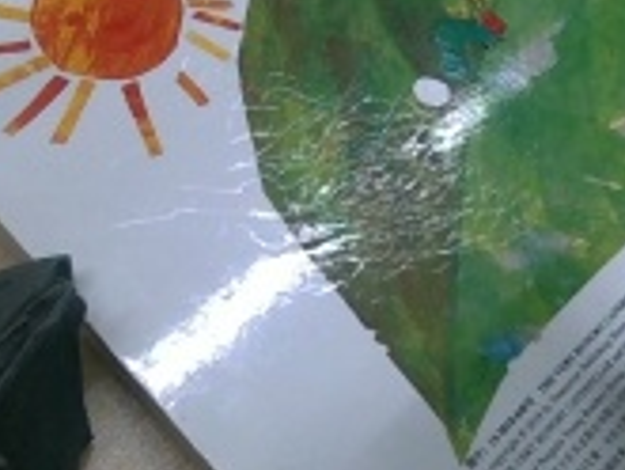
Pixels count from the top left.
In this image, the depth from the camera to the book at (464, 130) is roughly 121 millimeters.
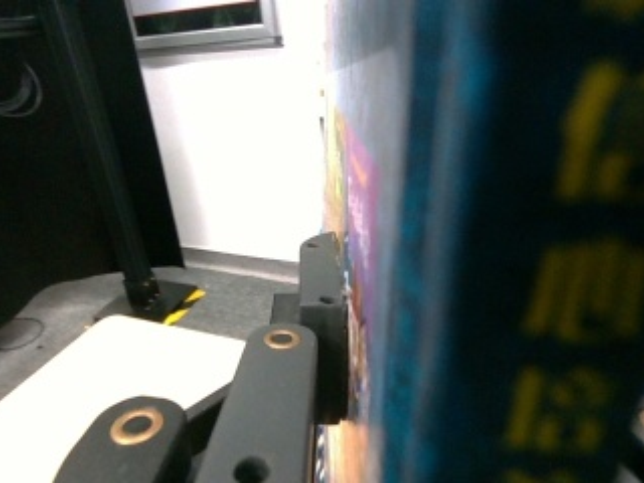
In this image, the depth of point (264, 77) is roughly 1489 millimeters.
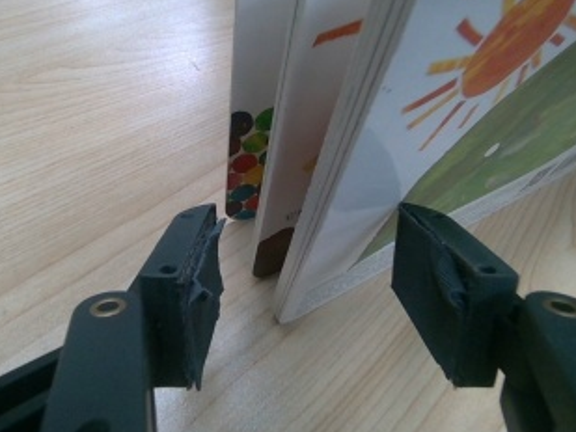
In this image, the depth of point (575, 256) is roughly 182 millimeters.
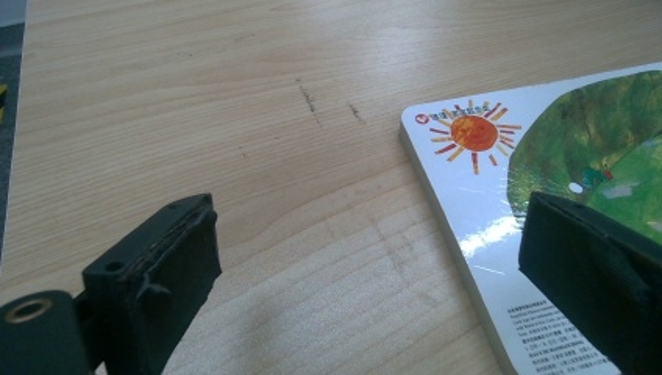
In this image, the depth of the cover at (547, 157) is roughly 154 millimeters.
